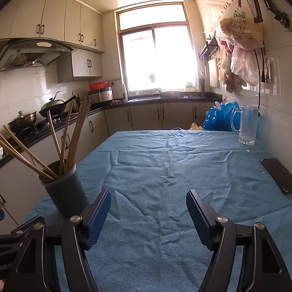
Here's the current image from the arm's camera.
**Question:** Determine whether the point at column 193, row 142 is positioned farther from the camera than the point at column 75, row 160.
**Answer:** No.

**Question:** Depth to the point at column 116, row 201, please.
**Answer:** About 0.269 m.

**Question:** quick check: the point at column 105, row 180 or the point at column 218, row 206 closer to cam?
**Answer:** The point at column 218, row 206.

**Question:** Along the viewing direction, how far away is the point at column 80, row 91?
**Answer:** About 1.898 m.

